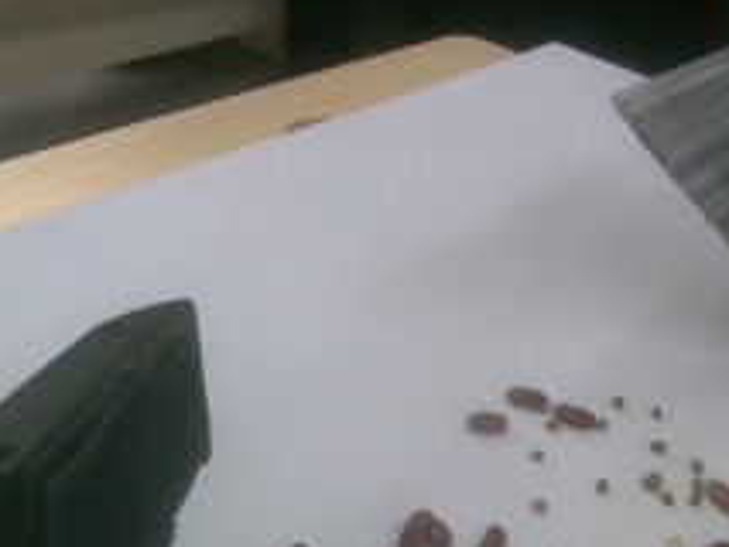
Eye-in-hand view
- depth order the spot at pixel column 559, row 538 vs the spot at pixel column 77, row 220 - farther: the spot at pixel column 77, row 220
- distance camera to the spot at pixel column 597, row 220: 16.0 inches
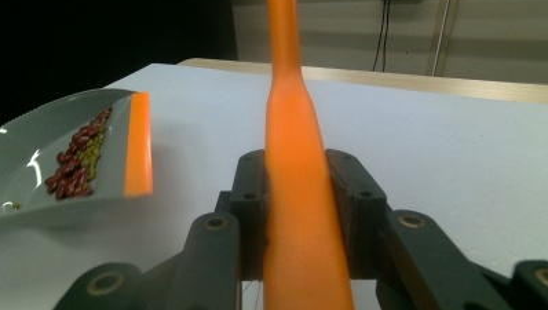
- depth order the spot at pixel column 263, row 18 vs the spot at pixel column 254, row 221 - farther: the spot at pixel column 263, row 18
- distance camera to the spot at pixel column 415, row 44: 51.5 inches
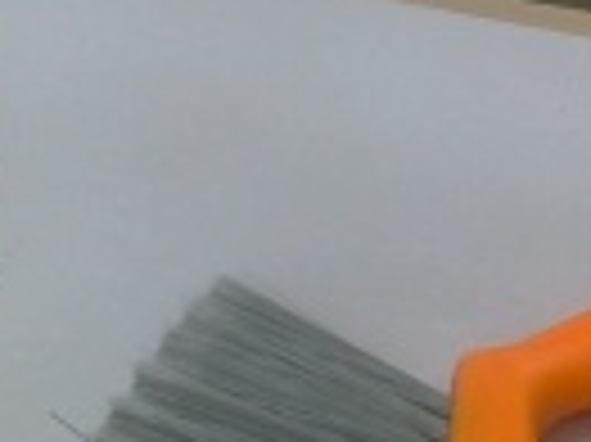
- depth order the spot at pixel column 543, row 218 vs the spot at pixel column 232, row 69 - farther: the spot at pixel column 232, row 69
- distance camera to the spot at pixel column 516, row 137: 13.3 inches
